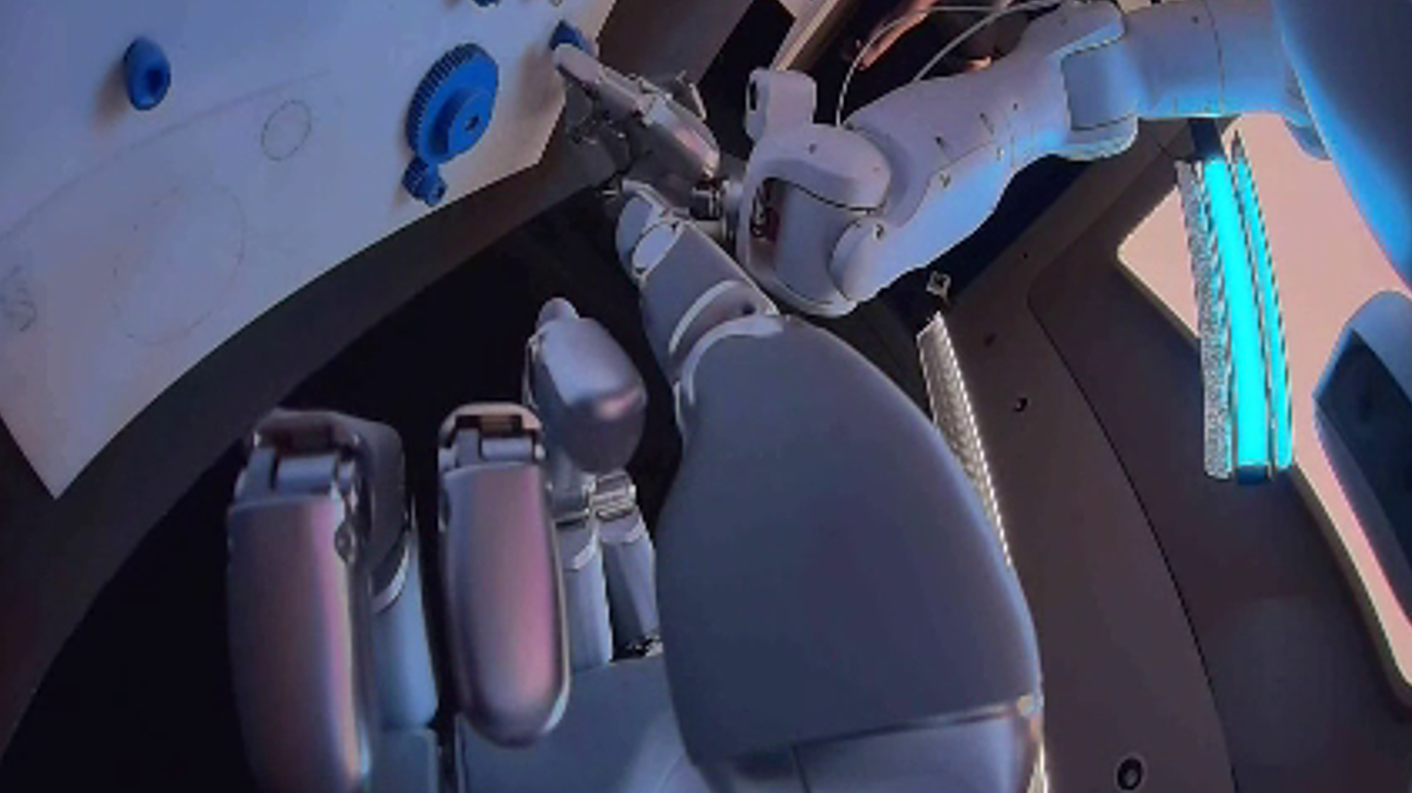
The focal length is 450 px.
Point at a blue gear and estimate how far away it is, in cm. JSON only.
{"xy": [453, 105], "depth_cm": 20.1}
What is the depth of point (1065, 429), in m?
1.383
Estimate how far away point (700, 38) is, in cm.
54.2
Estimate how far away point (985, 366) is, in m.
1.940
